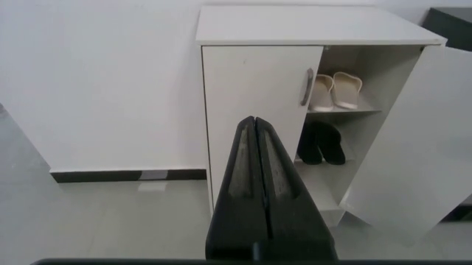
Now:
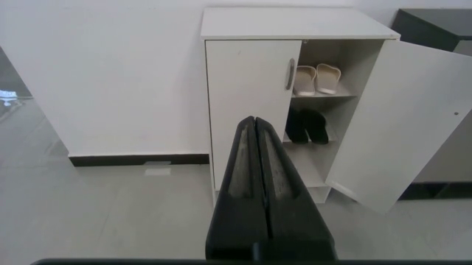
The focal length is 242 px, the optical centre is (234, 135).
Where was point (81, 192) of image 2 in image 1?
[63, 213]
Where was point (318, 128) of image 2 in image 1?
[333, 147]
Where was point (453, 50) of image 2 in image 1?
out of view
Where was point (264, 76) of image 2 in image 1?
[274, 90]
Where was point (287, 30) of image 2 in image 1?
[305, 33]
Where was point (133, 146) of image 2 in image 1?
[123, 161]
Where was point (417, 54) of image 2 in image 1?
[468, 64]
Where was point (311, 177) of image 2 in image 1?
[323, 199]
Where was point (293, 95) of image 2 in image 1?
[308, 110]
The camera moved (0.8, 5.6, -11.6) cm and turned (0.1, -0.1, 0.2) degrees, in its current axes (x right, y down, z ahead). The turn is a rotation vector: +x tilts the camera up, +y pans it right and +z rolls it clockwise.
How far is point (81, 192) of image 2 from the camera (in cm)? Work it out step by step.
Match in image 1: (63, 213)
Lens distortion: small
With the camera's turn undone = (63, 213) rotated by (-0.1, 0.1, -0.2) degrees = (64, 214)
Parallax in y = 214 - 192 = 22 px
Pixels from centre = 214 - 135 = 79 px
Depth = (focal length × move down - pixels from centre × move ahead) / parallax = (242 × 5.6 - 79 × (-11.6)) / 22 = (1355.2 - (-916.4)) / 22 = 2271.6 / 22 = 103.3 cm
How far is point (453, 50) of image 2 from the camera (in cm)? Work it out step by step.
Match in image 1: out of view, so can't triangulate
Estimated depth ≈ 58.2 cm
